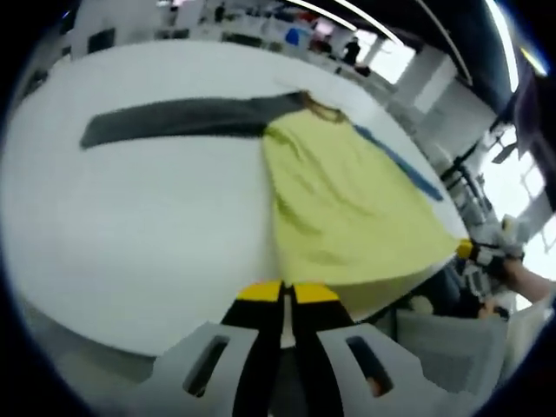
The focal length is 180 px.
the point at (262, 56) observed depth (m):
0.63
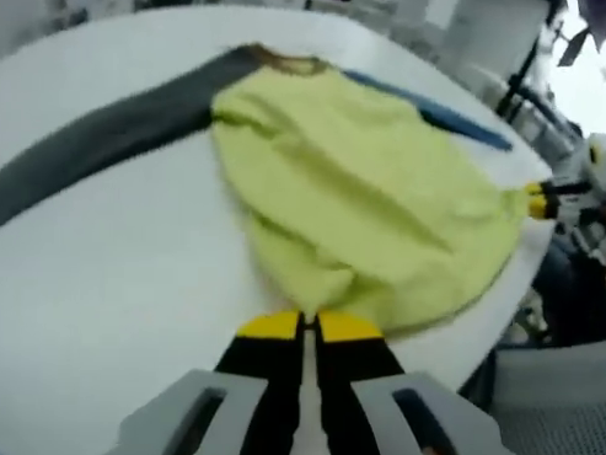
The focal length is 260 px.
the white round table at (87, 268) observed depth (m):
0.13
